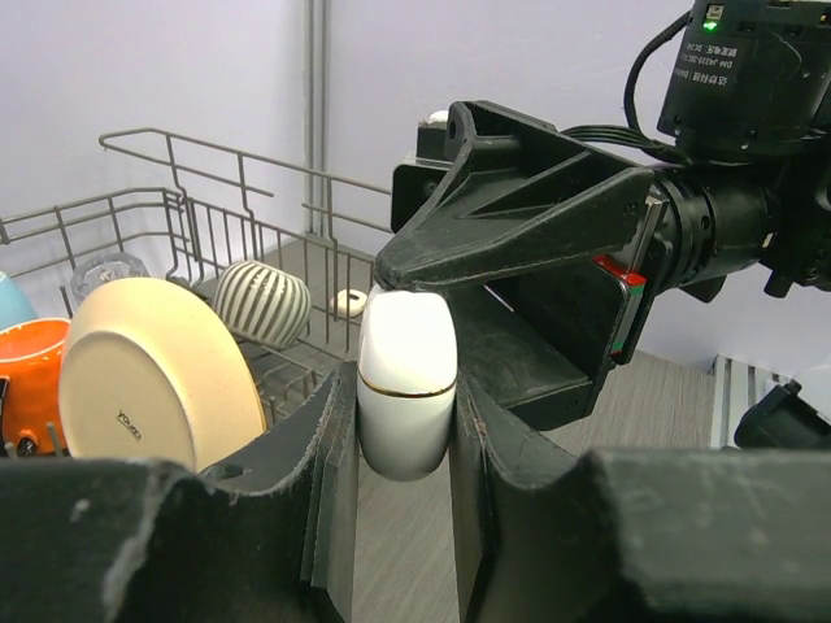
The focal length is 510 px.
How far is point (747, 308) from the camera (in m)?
0.689
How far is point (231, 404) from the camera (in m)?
0.299
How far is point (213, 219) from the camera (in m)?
0.774
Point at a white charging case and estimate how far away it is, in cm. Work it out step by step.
Pixel: (408, 360)
Opposite edges: (403, 481), (410, 293)
Size in the image = sqrt((410 - 403)^2 + (481 - 293)^2) = 188 px
Real size: about 4.5 cm
Depth = focal length * real size / size in the image = 510 * 4.5 / 188 = 12.2 cm
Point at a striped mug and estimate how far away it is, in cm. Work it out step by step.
Pixel: (264, 304)
Opposite edges: (218, 286), (307, 322)
Size in the image = sqrt((307 - 218)^2 + (322 - 286)^2) = 96 px
Real size: about 9.5 cm
Depth = focal length * real size / size in the image = 510 * 9.5 / 96 = 50.5 cm
